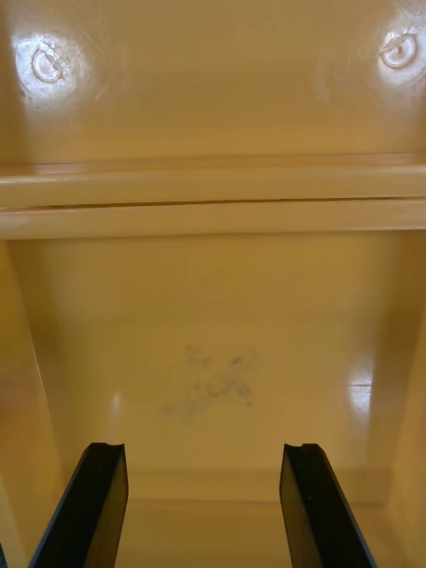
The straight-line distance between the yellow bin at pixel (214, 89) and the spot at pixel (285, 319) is 16.1 centimeters.
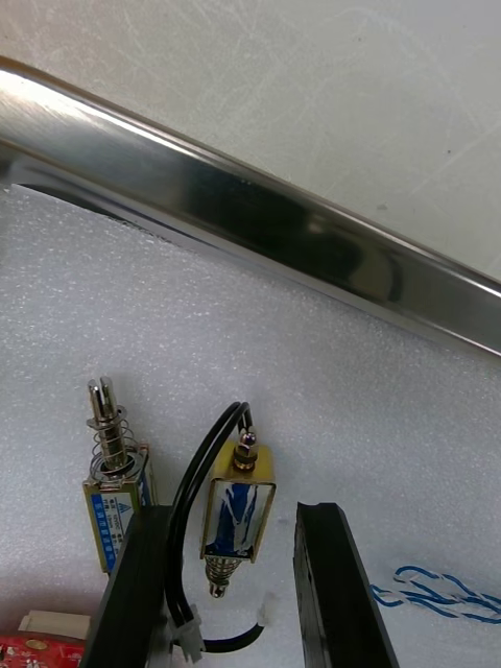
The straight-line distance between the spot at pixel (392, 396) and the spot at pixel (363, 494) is 3.3 centimeters.
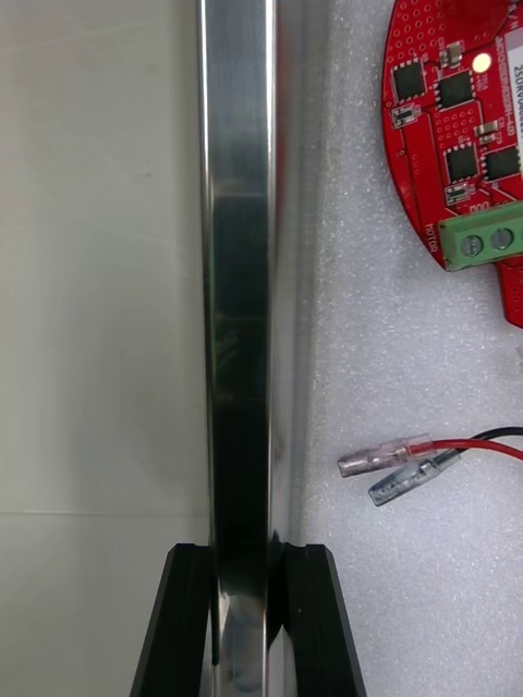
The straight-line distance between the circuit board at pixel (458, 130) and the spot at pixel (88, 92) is 7.6 centimeters.
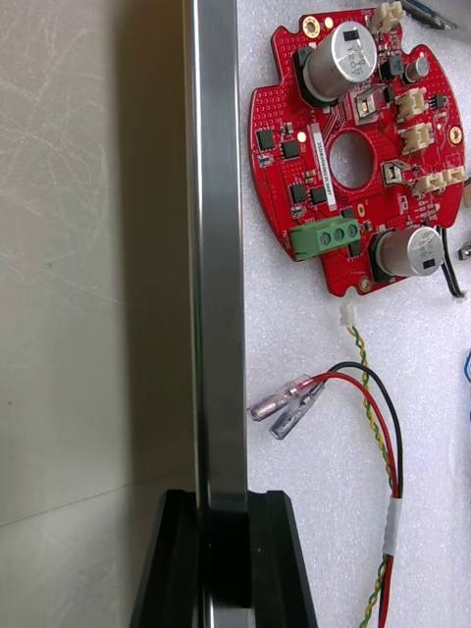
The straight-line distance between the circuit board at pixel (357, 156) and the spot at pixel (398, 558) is 17.5 centimeters.
